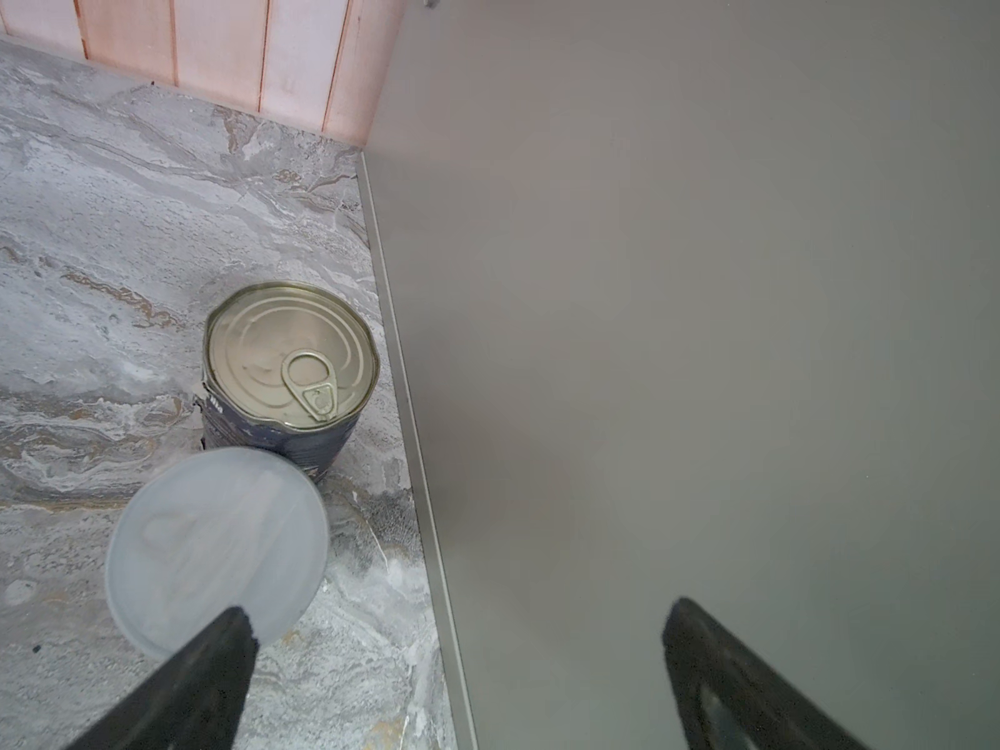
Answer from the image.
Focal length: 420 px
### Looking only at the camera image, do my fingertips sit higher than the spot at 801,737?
Yes.

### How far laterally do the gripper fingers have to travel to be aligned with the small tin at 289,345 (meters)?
0.074 m to the left.

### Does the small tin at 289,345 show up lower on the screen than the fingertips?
No.

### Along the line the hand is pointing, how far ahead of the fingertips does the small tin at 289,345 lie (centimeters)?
11.6 cm.

